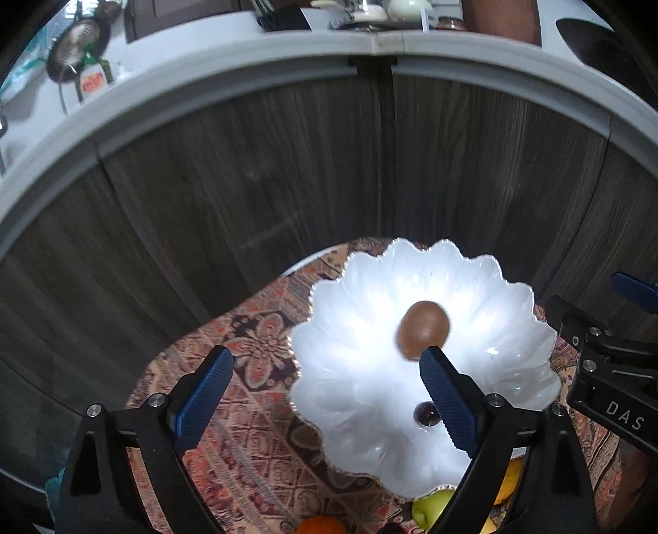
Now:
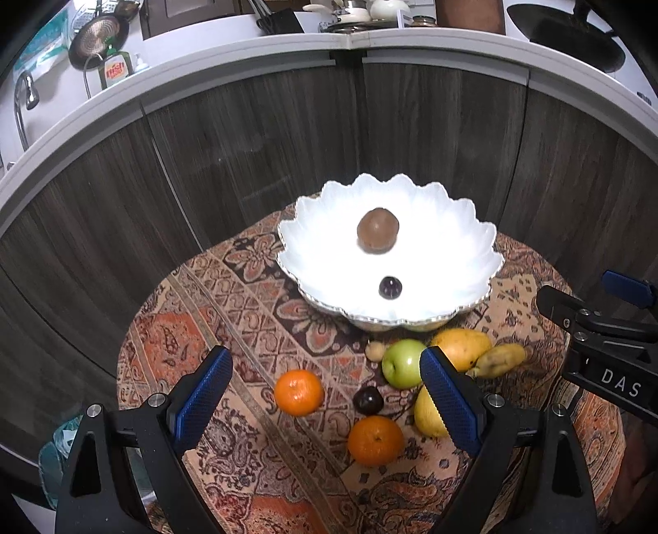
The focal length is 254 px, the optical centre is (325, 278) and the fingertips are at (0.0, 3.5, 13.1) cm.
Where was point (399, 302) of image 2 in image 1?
[437, 428]
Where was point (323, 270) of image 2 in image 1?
[348, 381]
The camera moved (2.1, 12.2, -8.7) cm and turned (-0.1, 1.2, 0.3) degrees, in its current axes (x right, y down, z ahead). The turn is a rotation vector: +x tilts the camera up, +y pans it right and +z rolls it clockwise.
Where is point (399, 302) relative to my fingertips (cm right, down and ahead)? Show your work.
In image 1: (437, 428)
Lens distortion: too large to triangulate
Estimated depth ~ 29.4 cm
Right of the camera ~ 8.9 cm
Down from the camera ~ 2.8 cm
From the fingertips = (right, down, depth) - fingertips = (8.9, 2.8, 29.4) - (0.0, 3.5, 13.1) = (8.9, -0.7, 16.3) cm
If I closed now, would that point be between the fingertips? no
